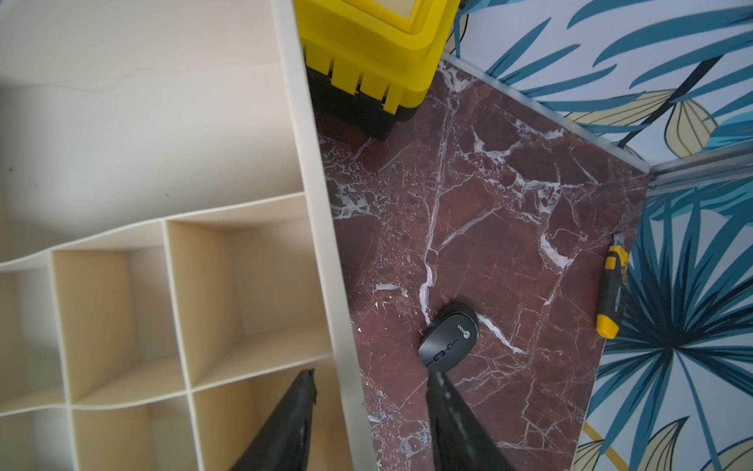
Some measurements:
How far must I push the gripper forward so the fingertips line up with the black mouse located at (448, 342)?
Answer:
20.0 centimetres forward.
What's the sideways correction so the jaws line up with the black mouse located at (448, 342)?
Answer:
Roughly 10.6 centimetres right for the black mouse located at (448, 342).
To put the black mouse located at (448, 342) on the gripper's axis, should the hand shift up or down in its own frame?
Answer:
In the gripper frame, pointing straight at the black mouse located at (448, 342) requires the gripper to move down.
